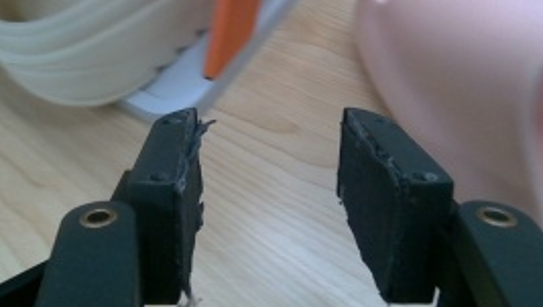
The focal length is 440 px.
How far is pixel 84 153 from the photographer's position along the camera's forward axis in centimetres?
22.0

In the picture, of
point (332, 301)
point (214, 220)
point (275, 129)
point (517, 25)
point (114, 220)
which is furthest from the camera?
point (275, 129)

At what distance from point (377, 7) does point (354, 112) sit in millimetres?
111

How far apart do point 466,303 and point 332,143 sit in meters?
0.139

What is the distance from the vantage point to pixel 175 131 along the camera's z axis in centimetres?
9.3

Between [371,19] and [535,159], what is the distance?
97mm

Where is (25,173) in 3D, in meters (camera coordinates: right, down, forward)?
(-0.126, 0.011, 0.217)

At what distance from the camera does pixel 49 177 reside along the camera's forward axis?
215mm

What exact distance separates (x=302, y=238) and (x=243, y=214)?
2.7 centimetres

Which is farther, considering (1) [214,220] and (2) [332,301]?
(1) [214,220]

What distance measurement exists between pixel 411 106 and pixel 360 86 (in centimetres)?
4.0

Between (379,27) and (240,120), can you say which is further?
(240,120)

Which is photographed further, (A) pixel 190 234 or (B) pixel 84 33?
(B) pixel 84 33

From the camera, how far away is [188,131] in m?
0.095

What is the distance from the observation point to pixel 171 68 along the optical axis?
229 mm

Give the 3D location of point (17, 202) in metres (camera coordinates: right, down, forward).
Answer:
(-0.125, 0.024, 0.209)

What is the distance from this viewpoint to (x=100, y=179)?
211 mm

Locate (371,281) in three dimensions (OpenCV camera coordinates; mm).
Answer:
(37, 48, 176)

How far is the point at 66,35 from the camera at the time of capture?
18.2 cm

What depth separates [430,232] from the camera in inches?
3.11

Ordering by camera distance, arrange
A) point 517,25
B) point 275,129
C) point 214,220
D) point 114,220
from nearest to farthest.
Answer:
point 114,220
point 517,25
point 214,220
point 275,129

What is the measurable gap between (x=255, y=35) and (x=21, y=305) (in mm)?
195

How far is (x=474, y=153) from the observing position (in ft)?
0.538
